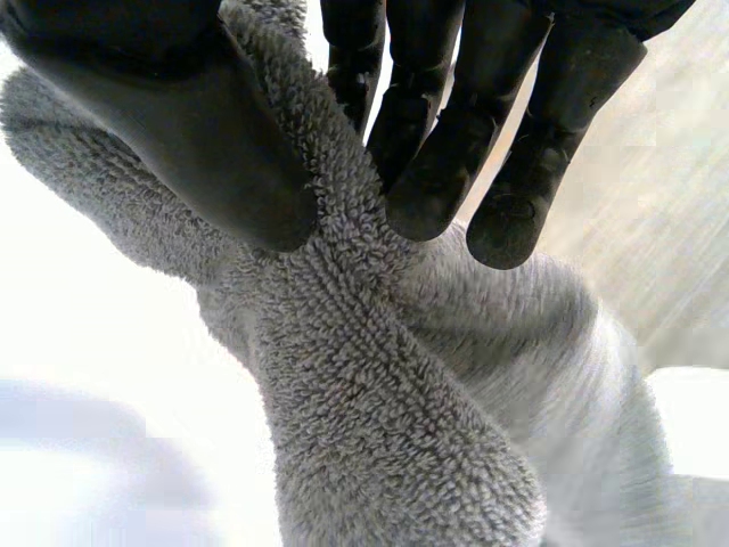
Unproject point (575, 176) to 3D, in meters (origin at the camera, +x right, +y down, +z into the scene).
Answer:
(0.319, -0.139, 0.661)

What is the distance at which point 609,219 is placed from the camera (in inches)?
23.91

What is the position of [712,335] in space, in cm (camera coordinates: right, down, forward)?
(39.1, 7.3, 49.4)

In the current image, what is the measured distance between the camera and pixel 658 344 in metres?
0.518

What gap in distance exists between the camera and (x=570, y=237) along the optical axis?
629 mm

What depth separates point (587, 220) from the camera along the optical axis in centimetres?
62.5

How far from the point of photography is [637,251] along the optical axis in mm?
571

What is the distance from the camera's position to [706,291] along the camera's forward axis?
1.683ft

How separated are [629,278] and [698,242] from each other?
0.283ft

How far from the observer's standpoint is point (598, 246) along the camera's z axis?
601 millimetres

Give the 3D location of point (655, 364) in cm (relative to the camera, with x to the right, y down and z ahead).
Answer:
(34.0, 10.9, 51.2)

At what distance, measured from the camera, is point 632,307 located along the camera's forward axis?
0.549m

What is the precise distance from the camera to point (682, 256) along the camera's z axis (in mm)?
540
